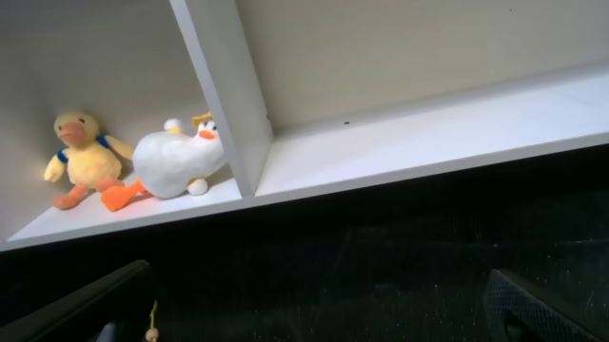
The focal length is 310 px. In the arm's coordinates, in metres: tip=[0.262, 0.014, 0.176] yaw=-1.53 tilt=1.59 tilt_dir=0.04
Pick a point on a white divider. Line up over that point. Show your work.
White divider: pixel (207, 17)
Where the gripper would land: below the picture
Offset right in the picture: about -0.070 m
Offset up in the picture: about 0.237 m
Picture right, in the arm's axes = (cos(yaw), sin(yaw)) = (cos(-1.53), sin(-1.53)) = (0.041, -0.999)
Picture up, in the arm's axes = (-sin(yaw), cos(yaw)) = (0.999, 0.041)
Move = offset right * picture right + offset up * picture up = -0.070 * (0.041, -0.999) + 0.237 * (0.999, 0.041) = (0.234, 0.080) m
Goal = tip + move = (0.262, 0.014) + (0.234, 0.080) = (0.496, 0.094) m
Length of the move = sqrt(0.234^2 + 0.080^2) = 0.247 m
Already lined up (within 0.02 m)? 0.247 >= 0.02, so no
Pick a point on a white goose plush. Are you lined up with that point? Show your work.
White goose plush: pixel (178, 158)
Where the gripper would land: below the picture
Offset right in the picture: about -0.151 m
Offset up in the picture: about 0.227 m
Picture right, in the arm's axes = (cos(yaw), sin(yaw)) = (cos(-1.53), sin(-1.53)) = (0.041, -0.999)
Picture up, in the arm's axes = (-sin(yaw), cos(yaw)) = (0.999, 0.041)
Move = offset right * picture right + offset up * picture up = -0.151 * (0.041, -0.999) + 0.227 * (0.999, 0.041) = (0.221, 0.160) m
Goal = tip + move = (0.262, 0.014) + (0.221, 0.160) = (0.483, 0.174) m
Length of the move = sqrt(0.221^2 + 0.160^2) = 0.273 m
Lined up (within 0.02 m)? 0.273 >= 0.02, so no
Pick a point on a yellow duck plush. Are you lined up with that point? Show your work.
Yellow duck plush: pixel (88, 157)
Where the gripper would land: below the picture
Offset right in the picture: about -0.315 m
Offset up in the picture: about 0.303 m
Picture right, in the arm's axes = (cos(yaw), sin(yaw)) = (cos(-1.53), sin(-1.53)) = (0.041, -0.999)
Picture up, in the arm's axes = (-sin(yaw), cos(yaw)) = (0.999, 0.041)
Move = offset right * picture right + offset up * picture up = -0.315 * (0.041, -0.999) + 0.303 * (0.999, 0.041) = (0.290, 0.327) m
Goal = tip + move = (0.262, 0.014) + (0.290, 0.327) = (0.552, 0.341) m
Length of the move = sqrt(0.290^2 + 0.327^2) = 0.437 m
Lined up (within 0.02 m)? 0.437 >= 0.02, so no
